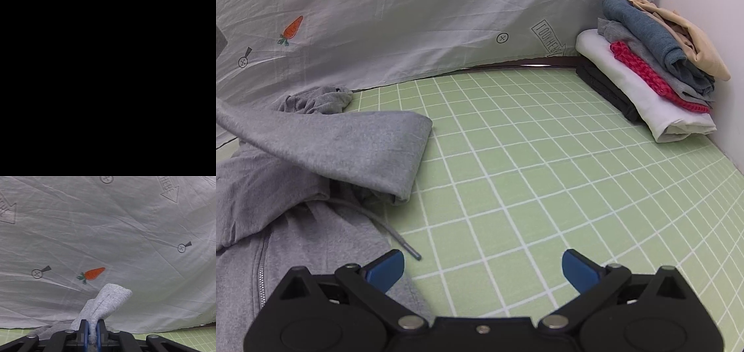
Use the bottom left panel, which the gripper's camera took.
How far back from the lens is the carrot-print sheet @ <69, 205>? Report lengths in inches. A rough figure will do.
15 inches
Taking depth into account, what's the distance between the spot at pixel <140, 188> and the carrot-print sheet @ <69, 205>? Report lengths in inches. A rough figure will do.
7 inches
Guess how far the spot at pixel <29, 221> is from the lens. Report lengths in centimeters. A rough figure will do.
36 centimeters
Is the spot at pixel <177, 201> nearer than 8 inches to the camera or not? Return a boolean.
false
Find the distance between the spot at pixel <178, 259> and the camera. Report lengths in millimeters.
496 millimeters
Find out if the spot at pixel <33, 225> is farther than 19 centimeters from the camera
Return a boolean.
true
